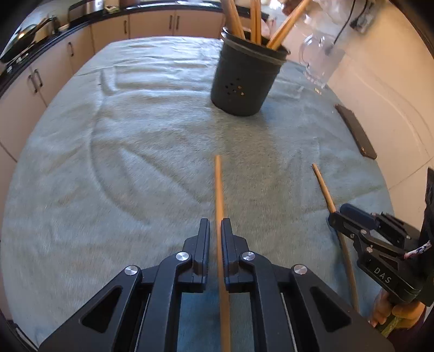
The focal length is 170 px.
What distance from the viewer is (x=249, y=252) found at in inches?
3.22

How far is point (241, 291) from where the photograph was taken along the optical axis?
2.70 inches

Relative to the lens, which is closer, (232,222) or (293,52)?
(232,222)

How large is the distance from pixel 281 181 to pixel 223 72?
0.142m

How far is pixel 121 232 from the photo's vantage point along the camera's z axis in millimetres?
117

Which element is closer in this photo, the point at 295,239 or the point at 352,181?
the point at 295,239

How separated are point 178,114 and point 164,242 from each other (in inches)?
5.65

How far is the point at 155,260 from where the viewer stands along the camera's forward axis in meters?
0.113

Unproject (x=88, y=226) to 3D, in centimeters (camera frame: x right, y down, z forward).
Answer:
(-11.1, 4.0, 11.0)

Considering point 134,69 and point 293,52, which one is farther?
point 293,52

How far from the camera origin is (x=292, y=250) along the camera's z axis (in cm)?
13.9

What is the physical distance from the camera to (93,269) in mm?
95

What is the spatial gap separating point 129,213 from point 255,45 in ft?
0.634

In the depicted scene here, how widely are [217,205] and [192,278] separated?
79 millimetres

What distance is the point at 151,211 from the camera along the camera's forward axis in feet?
0.429

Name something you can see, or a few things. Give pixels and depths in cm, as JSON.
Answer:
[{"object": "long wooden chopstick", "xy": [218, 189], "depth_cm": 15.1}, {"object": "dark utensil holder", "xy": [246, 81], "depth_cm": 15.9}]

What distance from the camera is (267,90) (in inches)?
7.09

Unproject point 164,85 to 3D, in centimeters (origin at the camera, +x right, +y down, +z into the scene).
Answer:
(-7.8, -14.2, 21.1)
